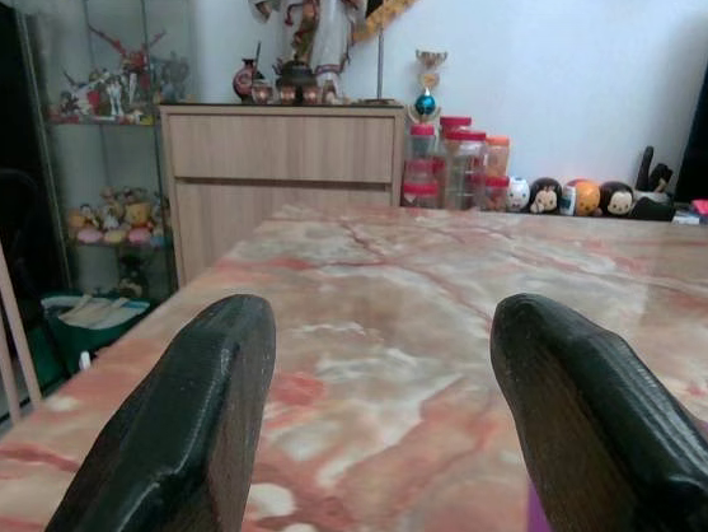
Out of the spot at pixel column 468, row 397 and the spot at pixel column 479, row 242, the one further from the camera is the spot at pixel column 479, row 242.
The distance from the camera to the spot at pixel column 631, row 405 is 6.4 cm.
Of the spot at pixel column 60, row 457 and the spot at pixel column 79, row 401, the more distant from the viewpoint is the spot at pixel column 79, row 401.
